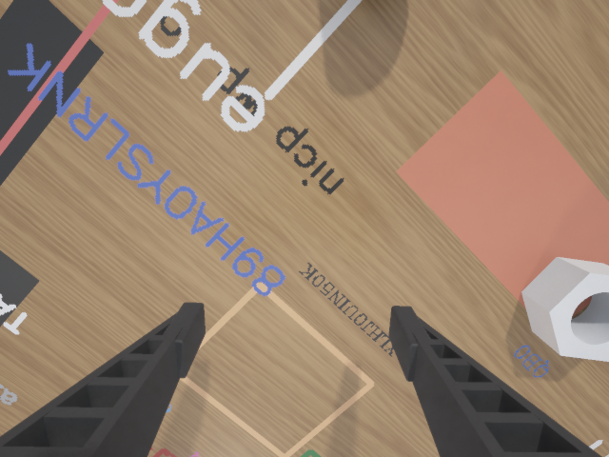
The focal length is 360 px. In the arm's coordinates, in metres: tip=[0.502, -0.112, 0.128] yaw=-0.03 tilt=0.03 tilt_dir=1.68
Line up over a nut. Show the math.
Nut: at (559, 303)
Where the gripper would land: (298, 277)
Offset right in the picture ≈ 0.109 m
Offset up in the picture ≈ -0.002 m
Picture right, in the arm's axes = (cos(yaw), sin(yaw)) = (cos(-0.03), sin(-0.03)) = (1.000, -0.030)
Picture up, in the arm's axes = (-sin(yaw), cos(yaw)) = (0.030, 1.000)
Move = offset right · picture right + offset up · picture up = 0.109 · (1.000, -0.030) + (-0.002) · (0.030, 1.000) = (0.109, -0.005) m
Target = tip + move = (0.502, -0.112) + (0.109, -0.005) = (0.611, -0.117) m
Length of the move = √(0.109² + (-0.005)²) = 0.109 m
Lined up before moving (within 0.02 m)? 0.109 ≥ 0.02, so no
